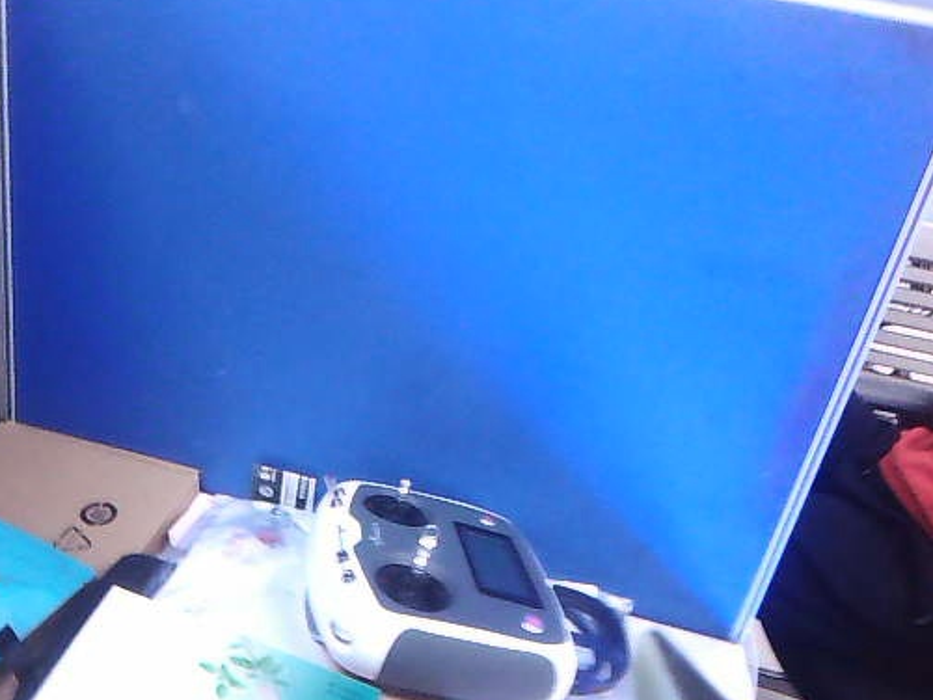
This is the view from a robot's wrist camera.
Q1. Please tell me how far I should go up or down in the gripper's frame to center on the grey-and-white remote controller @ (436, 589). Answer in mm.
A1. down 306 mm

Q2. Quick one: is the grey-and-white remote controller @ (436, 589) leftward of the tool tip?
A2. no

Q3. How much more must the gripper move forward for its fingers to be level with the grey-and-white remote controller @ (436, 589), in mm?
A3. 286 mm

